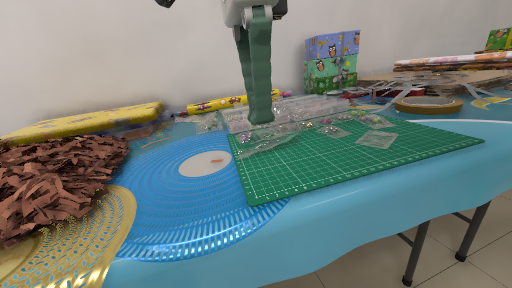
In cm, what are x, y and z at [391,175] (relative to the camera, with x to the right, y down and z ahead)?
(14.4, 3.3, 19.6)

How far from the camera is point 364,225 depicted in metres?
0.195

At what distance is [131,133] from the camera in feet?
1.469

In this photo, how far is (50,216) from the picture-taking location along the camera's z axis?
177 millimetres

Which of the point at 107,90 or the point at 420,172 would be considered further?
the point at 107,90

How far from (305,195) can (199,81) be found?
0.550 metres

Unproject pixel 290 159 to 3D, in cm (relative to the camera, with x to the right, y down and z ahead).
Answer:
(4.6, 2.0, 24.4)

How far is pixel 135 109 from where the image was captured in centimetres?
52.5

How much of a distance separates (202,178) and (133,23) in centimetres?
54.5

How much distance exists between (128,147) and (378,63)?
0.920 meters

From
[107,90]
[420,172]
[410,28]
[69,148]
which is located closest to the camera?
[420,172]

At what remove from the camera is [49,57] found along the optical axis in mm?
494

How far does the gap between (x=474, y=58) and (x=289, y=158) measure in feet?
2.282

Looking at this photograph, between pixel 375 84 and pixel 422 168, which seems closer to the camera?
pixel 422 168

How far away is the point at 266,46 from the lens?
0.648 feet

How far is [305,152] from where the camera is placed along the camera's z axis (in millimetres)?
257

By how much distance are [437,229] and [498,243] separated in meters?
0.203

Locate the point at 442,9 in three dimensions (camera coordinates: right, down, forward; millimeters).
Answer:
(755, -544, 748)

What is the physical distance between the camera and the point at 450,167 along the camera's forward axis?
206 millimetres

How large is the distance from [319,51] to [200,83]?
0.387 metres

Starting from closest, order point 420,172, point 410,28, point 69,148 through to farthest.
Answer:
point 420,172 < point 69,148 < point 410,28

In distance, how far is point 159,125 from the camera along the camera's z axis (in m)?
0.536
